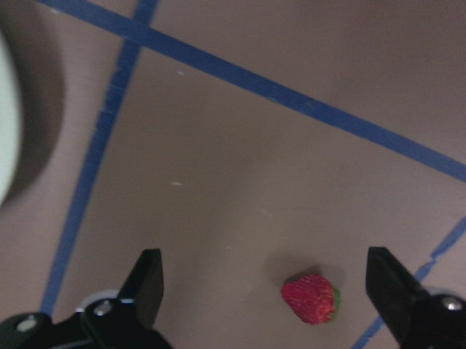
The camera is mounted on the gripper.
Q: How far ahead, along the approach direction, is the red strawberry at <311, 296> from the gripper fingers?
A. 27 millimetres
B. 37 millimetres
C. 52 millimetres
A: C
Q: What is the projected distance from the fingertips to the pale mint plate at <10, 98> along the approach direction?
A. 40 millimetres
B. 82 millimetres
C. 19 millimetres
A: C
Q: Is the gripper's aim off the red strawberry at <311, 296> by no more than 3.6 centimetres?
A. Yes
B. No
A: B
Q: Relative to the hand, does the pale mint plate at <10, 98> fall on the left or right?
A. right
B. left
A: B
